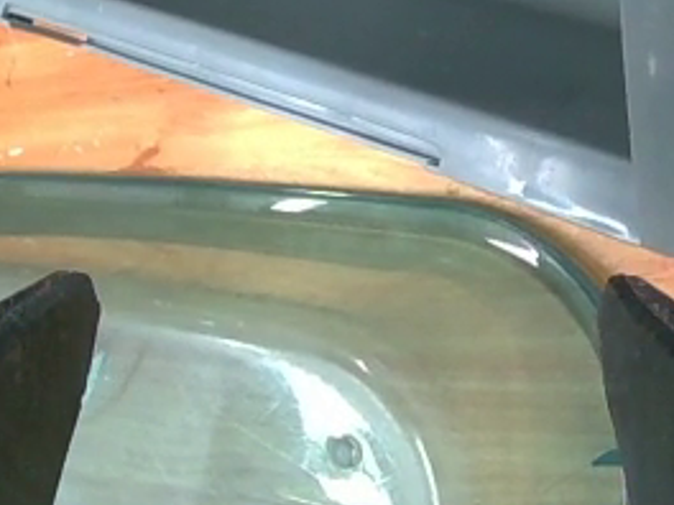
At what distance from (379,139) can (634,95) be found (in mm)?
98

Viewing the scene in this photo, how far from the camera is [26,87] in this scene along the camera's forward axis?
0.439 metres

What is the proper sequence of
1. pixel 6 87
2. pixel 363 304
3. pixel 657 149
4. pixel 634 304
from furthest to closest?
pixel 6 87
pixel 363 304
pixel 657 149
pixel 634 304

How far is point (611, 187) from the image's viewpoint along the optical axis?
0.727 feet

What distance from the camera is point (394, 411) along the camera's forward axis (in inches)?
10.59

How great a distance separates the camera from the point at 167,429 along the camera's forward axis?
31.9cm

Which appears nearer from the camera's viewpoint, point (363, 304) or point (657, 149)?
point (657, 149)

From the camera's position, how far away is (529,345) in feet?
1.085

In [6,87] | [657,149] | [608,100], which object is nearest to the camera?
[657,149]

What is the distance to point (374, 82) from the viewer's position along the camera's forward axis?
25.6cm

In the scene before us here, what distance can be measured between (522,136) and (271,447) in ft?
0.404

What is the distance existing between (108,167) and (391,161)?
134mm

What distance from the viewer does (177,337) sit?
0.302 meters

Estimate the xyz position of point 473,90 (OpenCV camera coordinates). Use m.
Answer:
(0.035, -0.041, 0.249)

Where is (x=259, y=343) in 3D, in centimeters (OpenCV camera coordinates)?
(-2.2, 2.5, 28.9)

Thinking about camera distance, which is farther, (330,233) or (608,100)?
(330,233)

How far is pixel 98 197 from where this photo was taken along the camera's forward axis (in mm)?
419

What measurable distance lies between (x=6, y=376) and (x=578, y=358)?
0.767ft

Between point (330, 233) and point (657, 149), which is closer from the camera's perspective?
point (657, 149)

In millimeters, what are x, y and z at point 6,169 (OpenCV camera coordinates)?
(-148, -38, 451)

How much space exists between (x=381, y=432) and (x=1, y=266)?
0.525ft

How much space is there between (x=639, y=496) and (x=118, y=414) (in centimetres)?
22.7

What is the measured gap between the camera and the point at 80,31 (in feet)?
1.003
